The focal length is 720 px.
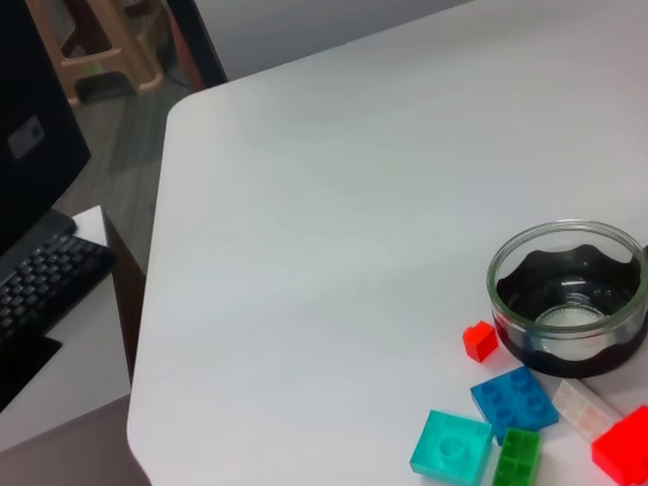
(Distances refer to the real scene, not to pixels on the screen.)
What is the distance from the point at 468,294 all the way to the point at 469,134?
0.520ft

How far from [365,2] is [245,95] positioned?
0.677 ft

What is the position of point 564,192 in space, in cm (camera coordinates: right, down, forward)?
(15.2, -3.2, 46.3)

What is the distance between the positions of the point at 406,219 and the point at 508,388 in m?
0.160

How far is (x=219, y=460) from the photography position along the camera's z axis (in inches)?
15.46

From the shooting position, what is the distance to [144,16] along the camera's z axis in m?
2.736

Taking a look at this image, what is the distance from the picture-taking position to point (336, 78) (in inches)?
25.81

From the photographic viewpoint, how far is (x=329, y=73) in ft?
2.180

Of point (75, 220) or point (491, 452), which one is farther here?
point (75, 220)

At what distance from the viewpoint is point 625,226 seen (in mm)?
427

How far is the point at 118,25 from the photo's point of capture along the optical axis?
2.426m

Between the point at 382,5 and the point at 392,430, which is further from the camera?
the point at 382,5

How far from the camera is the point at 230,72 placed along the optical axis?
2.830 ft

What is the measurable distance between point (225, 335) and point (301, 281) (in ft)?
0.200

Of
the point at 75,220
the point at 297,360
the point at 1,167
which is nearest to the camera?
the point at 297,360

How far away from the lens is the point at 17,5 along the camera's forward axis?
2.552ft

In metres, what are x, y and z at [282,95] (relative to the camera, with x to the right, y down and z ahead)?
(-0.037, -0.134, 0.661)

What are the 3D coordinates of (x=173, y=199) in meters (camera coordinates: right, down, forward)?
(-0.124, -0.036, 0.594)

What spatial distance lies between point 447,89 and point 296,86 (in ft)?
0.488

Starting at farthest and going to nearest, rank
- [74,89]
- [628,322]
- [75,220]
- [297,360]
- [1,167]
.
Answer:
[74,89], [75,220], [1,167], [297,360], [628,322]

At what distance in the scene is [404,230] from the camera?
48.3 cm

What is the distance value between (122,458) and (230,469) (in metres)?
0.430

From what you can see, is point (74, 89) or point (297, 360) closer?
point (297, 360)
